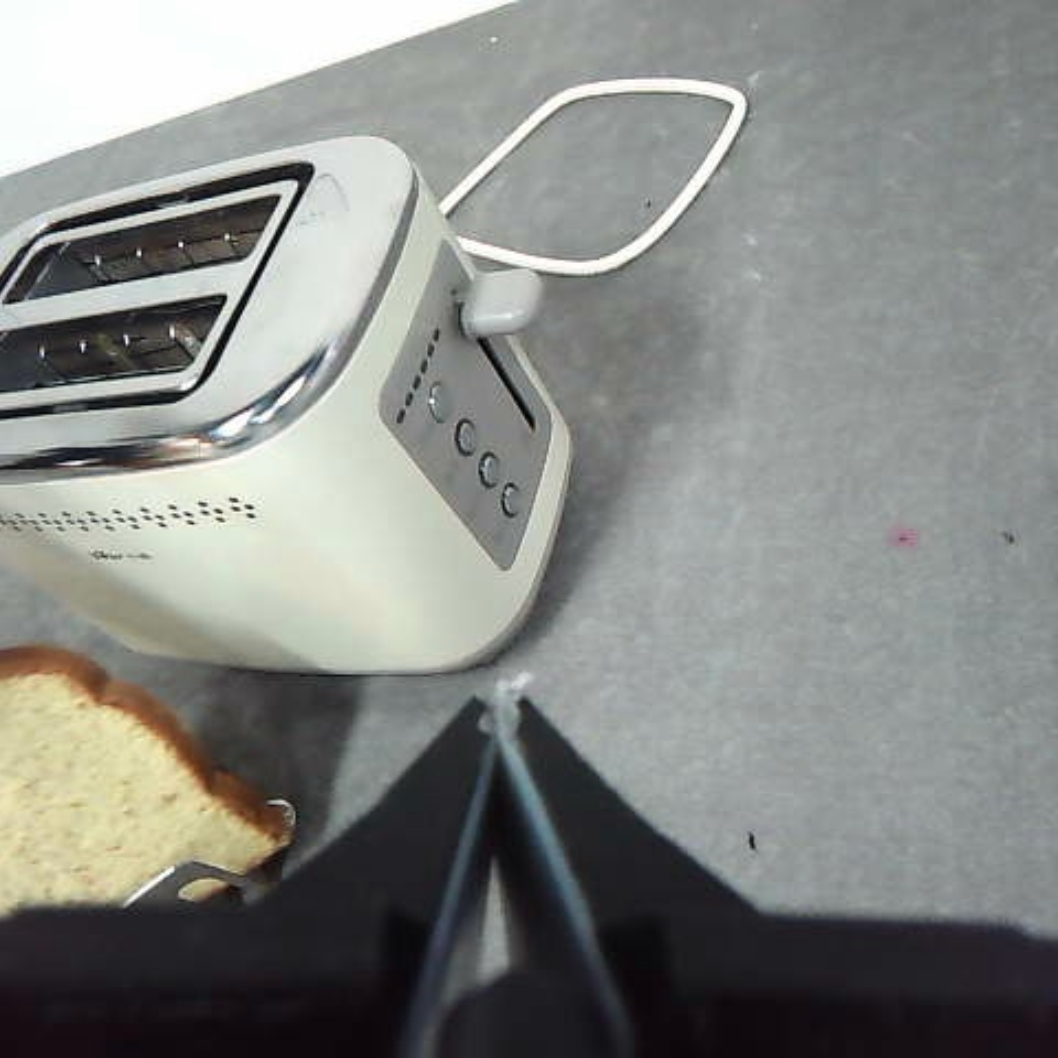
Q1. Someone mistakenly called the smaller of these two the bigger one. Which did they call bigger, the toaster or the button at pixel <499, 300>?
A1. the button

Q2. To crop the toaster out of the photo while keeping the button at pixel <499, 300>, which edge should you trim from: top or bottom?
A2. bottom

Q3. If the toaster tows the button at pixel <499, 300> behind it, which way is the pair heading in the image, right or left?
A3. left

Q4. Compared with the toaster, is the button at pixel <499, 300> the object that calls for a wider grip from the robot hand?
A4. no

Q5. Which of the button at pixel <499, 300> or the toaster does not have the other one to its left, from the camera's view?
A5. the toaster

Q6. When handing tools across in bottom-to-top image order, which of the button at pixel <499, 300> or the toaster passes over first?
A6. the toaster

